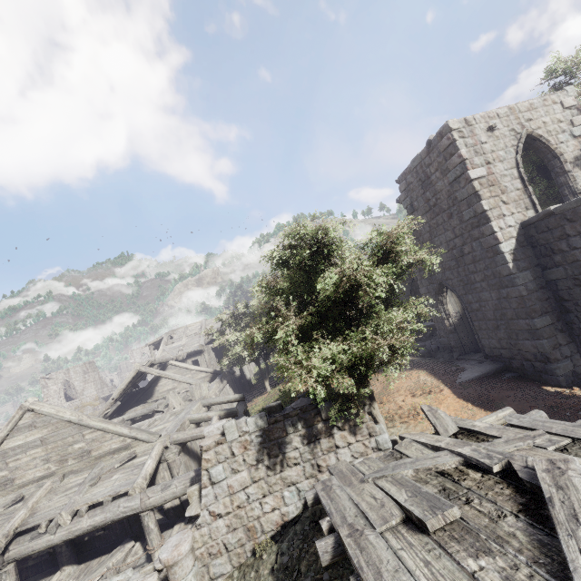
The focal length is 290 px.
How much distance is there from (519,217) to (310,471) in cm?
1141

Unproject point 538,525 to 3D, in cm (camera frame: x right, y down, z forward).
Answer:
(273, 258, 320)

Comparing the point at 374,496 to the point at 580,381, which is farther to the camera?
the point at 580,381

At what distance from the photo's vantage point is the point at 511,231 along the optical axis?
420 inches

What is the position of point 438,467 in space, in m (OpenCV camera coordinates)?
(2.58, 3.08, 5.05)

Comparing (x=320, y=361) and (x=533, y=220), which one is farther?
(x=533, y=220)

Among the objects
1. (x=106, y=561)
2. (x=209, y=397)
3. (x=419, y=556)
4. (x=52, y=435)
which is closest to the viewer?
(x=419, y=556)

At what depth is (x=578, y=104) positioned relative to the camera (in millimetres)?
11797

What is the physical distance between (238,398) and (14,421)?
9325mm

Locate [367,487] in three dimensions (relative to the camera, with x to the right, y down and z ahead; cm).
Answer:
(137, 352, 521)

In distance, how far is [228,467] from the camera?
25.2 ft

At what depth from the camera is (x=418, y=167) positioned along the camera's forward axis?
13.3m

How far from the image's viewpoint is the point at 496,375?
11.9 metres

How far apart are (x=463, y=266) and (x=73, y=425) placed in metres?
17.4

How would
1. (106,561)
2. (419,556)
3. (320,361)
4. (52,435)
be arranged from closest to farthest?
(419,556)
(320,361)
(106,561)
(52,435)

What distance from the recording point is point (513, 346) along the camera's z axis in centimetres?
1147

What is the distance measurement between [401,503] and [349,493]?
4.30 ft

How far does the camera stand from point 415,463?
533 centimetres

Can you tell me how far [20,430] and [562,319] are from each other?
68.2 feet

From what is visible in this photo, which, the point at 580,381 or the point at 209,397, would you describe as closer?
the point at 580,381

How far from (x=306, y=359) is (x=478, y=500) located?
352cm

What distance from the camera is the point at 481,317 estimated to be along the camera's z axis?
1259 centimetres

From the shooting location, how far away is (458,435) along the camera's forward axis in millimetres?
6199
